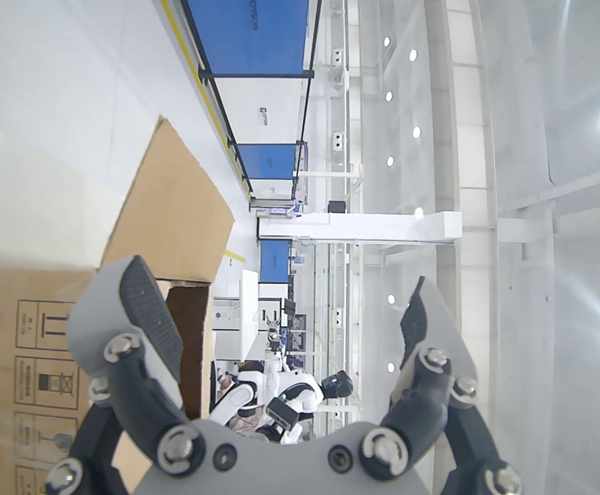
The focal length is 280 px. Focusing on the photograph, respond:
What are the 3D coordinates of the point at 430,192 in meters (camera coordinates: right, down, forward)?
(2.589, -1.088, 5.681)

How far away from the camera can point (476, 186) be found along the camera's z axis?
4.93 meters

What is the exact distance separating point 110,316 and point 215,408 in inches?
89.62

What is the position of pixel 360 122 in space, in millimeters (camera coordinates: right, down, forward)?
(1498, -3091, 7054)

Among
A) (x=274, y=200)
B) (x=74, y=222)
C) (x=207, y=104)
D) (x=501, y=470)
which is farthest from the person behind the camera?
(x=274, y=200)

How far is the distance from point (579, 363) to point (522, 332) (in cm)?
91.0

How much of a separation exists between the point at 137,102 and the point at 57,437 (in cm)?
193.0

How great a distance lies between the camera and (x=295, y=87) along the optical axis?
9.379 feet

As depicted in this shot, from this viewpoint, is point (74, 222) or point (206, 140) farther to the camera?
point (206, 140)

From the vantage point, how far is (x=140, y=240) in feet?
0.67

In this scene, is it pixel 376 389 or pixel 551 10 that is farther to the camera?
pixel 376 389

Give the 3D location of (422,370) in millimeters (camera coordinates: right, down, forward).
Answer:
(34, 34, 76)

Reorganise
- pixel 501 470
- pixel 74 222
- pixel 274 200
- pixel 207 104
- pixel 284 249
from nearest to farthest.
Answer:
1. pixel 501 470
2. pixel 74 222
3. pixel 207 104
4. pixel 274 200
5. pixel 284 249

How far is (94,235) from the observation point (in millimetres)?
378

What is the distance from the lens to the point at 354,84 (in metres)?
7.11

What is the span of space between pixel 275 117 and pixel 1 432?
3.58 m

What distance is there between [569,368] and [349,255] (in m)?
4.58

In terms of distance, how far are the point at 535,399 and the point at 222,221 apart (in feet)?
18.70

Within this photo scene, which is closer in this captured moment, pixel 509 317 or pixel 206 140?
pixel 206 140

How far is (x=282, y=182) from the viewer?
5229 millimetres

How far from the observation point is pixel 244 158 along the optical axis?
431.6cm

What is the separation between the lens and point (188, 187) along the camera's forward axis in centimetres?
26.0

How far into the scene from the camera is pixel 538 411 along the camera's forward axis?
3.93m
